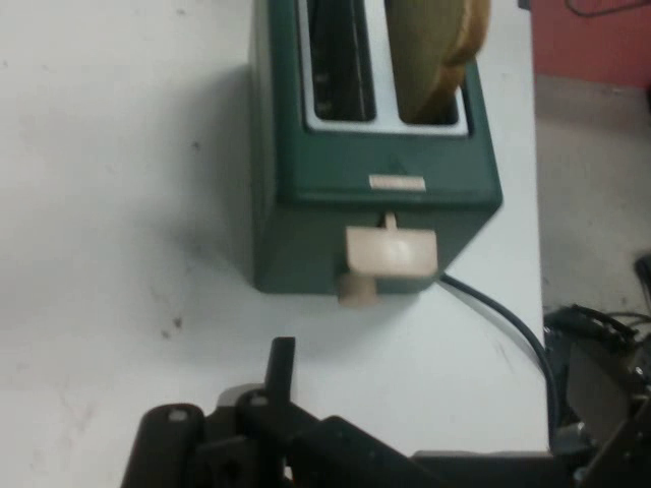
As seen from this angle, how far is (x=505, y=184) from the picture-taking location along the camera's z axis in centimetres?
53.2

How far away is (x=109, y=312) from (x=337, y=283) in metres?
0.160

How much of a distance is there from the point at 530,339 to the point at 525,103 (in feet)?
0.754

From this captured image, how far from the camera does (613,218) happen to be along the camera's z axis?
1.149m

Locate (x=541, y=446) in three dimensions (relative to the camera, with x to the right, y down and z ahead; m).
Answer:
(0.155, 0.147, 0.446)

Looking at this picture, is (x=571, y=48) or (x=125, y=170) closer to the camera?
(x=125, y=170)

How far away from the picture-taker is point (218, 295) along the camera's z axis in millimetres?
448

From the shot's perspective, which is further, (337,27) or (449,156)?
(337,27)

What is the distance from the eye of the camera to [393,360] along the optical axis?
45.1 cm

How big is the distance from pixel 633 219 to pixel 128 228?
1001mm

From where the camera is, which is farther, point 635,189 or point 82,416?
point 635,189

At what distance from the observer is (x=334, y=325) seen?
45.3cm

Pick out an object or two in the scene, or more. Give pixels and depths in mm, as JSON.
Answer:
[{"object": "toaster", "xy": [376, 192], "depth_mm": 324}]

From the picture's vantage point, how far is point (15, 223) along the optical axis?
44.4 centimetres

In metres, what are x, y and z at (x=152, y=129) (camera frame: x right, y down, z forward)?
(-0.139, -0.091, 0.493)

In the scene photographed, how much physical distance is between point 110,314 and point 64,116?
0.168 m

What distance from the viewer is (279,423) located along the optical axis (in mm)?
122

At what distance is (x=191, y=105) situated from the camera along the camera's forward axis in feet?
1.669
